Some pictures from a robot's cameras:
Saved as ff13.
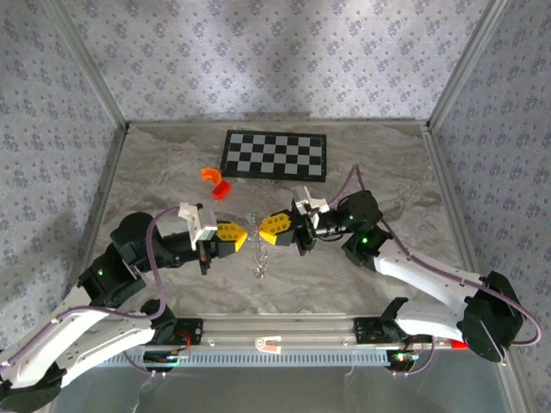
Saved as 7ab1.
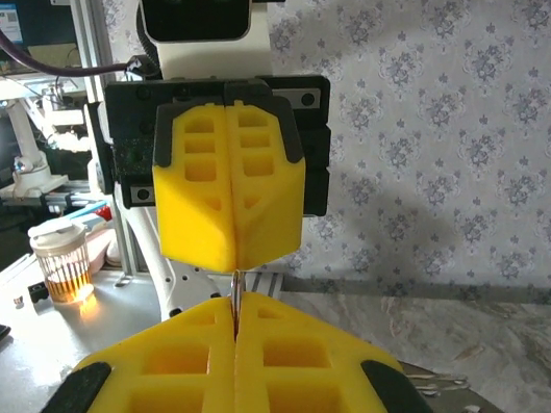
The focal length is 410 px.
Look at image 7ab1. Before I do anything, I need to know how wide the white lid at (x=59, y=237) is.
0.089 m

